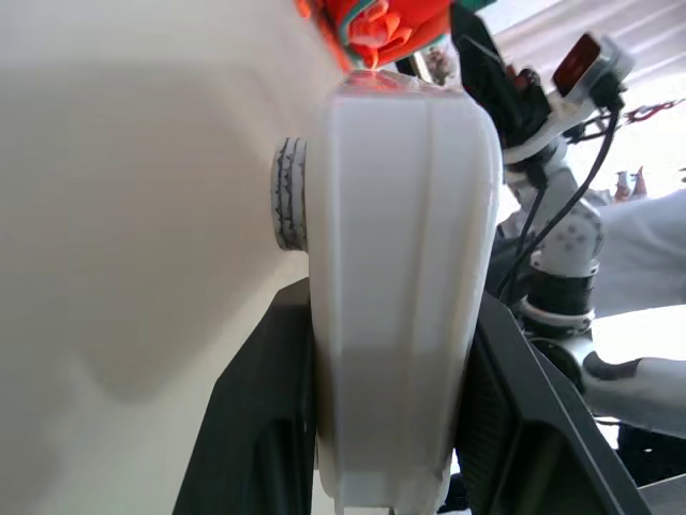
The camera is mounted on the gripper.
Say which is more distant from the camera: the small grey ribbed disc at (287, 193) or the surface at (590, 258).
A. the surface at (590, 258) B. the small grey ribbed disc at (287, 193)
A. the surface at (590, 258)

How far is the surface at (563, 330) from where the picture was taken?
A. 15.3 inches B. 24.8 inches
A. 15.3 inches

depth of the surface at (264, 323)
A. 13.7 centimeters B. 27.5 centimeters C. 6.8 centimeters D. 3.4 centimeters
C. 6.8 centimeters

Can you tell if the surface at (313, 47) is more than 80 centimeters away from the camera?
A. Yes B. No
B. No

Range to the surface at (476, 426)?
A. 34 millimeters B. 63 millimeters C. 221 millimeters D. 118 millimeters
B. 63 millimeters

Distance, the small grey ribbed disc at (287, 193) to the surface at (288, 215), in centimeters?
0.3 centimeters

